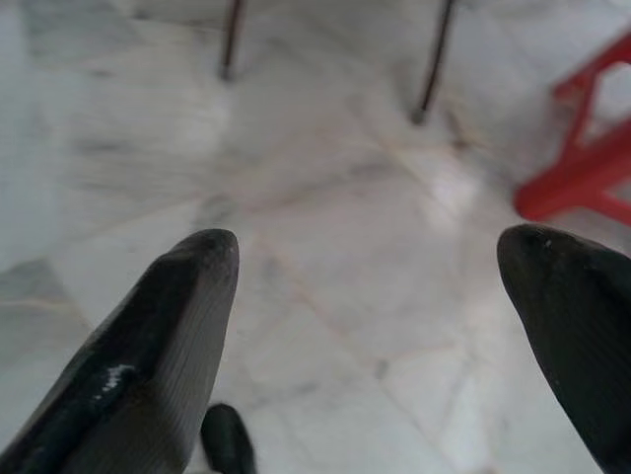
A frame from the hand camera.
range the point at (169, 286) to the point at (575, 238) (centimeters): 8.0
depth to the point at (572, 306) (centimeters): 7.2
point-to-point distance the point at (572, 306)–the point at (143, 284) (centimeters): 7.6
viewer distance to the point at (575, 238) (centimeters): 8.2
